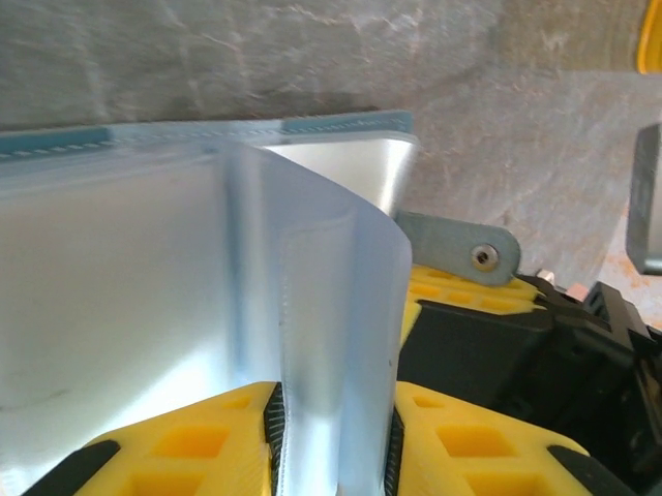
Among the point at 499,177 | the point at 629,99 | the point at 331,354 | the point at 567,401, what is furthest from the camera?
the point at 629,99

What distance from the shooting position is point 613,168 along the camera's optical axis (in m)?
0.404

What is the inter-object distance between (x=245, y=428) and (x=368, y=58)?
0.116 m

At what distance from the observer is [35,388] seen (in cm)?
9.5

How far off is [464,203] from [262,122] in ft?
0.437

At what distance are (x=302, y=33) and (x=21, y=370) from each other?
4.34 inches

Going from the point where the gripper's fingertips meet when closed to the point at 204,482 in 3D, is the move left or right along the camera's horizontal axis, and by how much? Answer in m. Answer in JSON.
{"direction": "left", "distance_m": 0.017}

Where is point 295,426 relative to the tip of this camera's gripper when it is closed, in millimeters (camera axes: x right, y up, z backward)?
(-8, -7, -1)

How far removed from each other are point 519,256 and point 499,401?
0.049 meters

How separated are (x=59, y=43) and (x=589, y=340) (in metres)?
0.145

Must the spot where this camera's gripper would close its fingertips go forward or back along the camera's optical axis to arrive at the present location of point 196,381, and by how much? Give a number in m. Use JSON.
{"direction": "forward", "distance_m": 0.030}

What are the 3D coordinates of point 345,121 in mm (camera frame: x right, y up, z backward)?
(7, 43, -136)

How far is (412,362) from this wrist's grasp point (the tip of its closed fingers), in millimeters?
48

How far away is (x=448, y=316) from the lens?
4.93 inches

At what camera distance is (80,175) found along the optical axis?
0.088 metres

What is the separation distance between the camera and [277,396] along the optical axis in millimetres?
87

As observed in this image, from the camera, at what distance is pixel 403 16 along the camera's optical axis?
0.448ft

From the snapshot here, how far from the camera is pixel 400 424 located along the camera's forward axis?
0.073m

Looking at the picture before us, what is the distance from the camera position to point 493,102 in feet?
0.647

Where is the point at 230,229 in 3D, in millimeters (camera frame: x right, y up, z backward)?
(-28, 5, -117)

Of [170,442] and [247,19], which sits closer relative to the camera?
[170,442]

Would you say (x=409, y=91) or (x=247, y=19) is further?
(x=409, y=91)

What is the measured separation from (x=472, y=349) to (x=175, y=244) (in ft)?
0.300

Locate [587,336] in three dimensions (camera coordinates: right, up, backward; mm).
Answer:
(73, -24, -113)

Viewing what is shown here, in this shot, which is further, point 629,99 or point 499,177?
point 629,99

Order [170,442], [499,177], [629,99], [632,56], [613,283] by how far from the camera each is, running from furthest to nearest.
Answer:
[613,283] → [629,99] → [632,56] → [499,177] → [170,442]

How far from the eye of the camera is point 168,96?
94 millimetres
